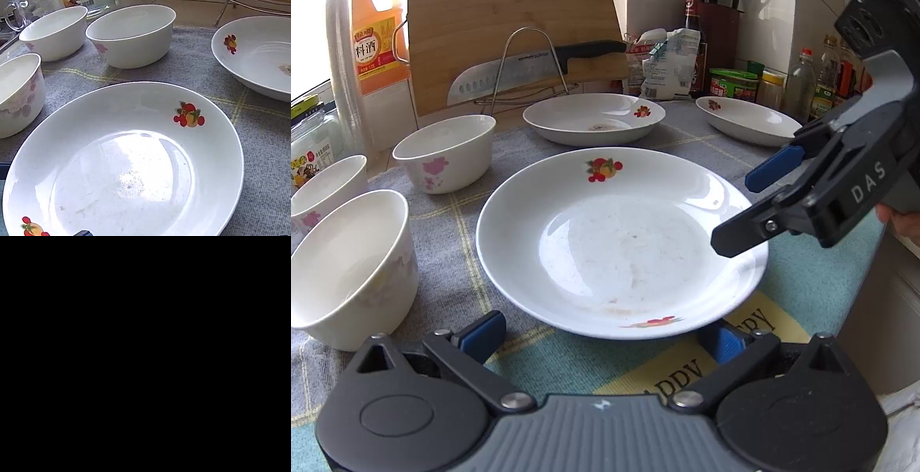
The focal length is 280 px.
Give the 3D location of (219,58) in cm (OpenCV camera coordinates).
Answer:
(7.2, -6.3, 27.3)

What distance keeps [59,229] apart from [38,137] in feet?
0.281

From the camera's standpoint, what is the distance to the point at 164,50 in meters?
0.325

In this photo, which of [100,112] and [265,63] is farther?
[265,63]

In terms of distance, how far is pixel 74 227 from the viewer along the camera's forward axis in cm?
18.7

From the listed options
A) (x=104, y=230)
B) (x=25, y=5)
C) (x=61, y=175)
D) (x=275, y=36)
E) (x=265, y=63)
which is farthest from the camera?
(x=25, y=5)

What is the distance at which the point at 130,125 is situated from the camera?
24.9cm

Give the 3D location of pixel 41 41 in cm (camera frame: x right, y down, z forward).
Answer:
(-14.3, -10.9, 35.5)

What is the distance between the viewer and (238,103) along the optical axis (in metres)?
0.259

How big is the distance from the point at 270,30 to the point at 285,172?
0.215 m

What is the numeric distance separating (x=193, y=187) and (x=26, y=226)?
0.125 m

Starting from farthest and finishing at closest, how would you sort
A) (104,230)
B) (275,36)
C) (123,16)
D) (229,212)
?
(123,16) > (275,36) > (104,230) > (229,212)

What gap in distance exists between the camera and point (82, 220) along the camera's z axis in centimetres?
19.0

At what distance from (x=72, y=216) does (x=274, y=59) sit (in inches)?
10.61

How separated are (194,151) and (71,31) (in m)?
0.255

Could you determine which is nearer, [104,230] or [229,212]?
[229,212]

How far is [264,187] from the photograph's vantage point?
0.608ft

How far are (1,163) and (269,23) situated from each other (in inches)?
13.57

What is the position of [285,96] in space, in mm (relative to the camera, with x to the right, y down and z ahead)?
(119, -22, 218)

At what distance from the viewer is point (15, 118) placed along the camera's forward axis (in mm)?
262

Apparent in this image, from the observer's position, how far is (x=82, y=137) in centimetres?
24.7

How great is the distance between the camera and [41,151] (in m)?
0.230

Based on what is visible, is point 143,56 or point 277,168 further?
point 143,56
